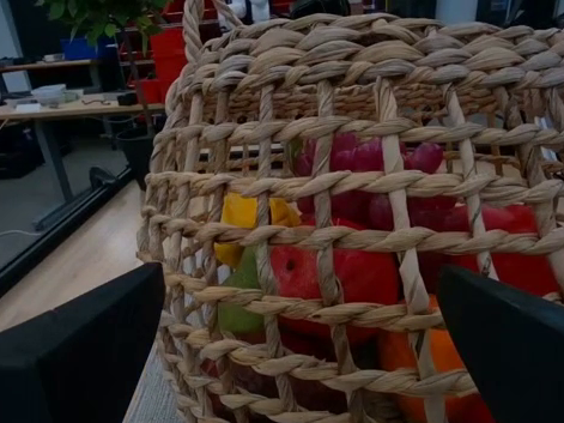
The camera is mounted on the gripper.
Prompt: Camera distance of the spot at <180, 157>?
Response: I'd estimate 7.2 in.

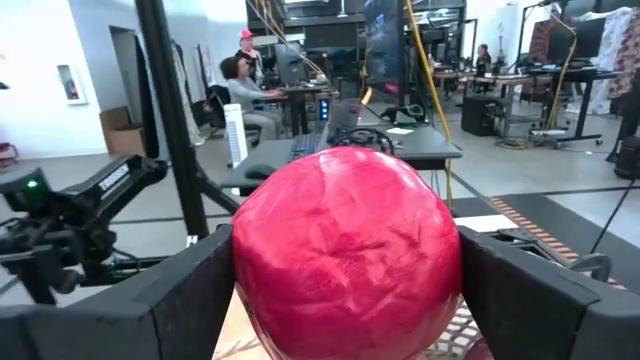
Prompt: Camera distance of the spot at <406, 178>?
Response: I'd estimate 3.8 in.

